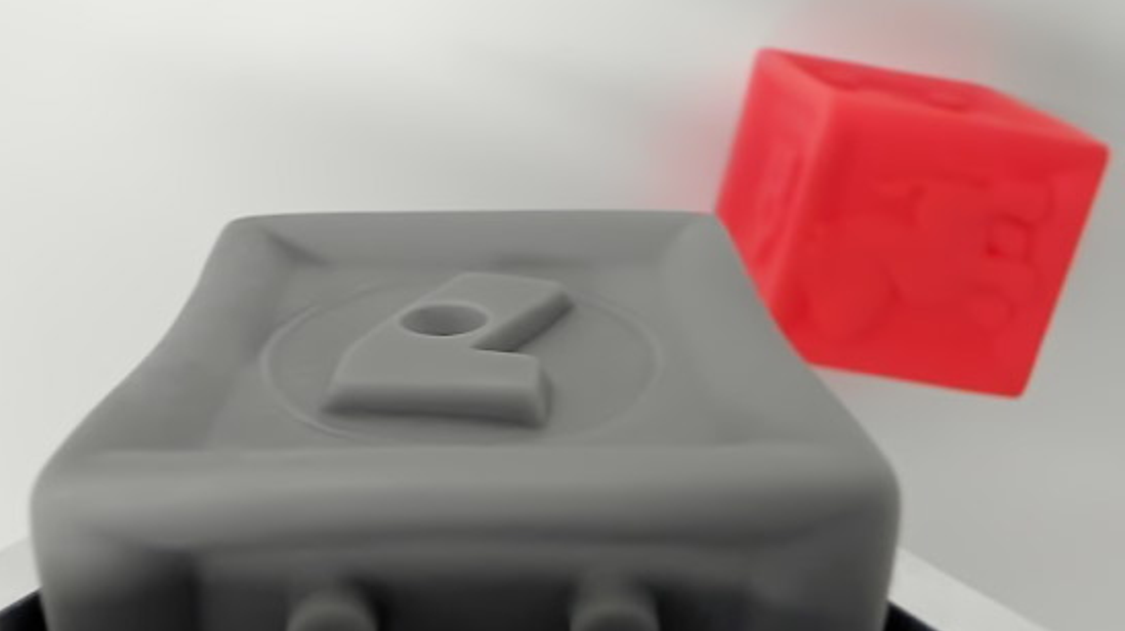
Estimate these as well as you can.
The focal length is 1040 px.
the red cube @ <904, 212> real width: 0.071 m.
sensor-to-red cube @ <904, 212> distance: 0.197 m.
